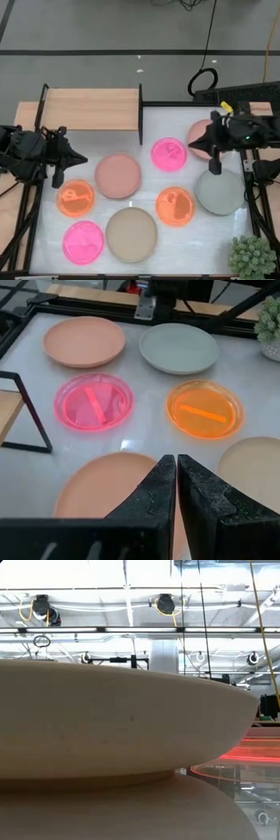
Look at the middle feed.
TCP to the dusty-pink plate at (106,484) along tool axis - 249 millimeters.
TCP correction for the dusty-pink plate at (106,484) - Left 86 millimeters and down 175 millimeters.
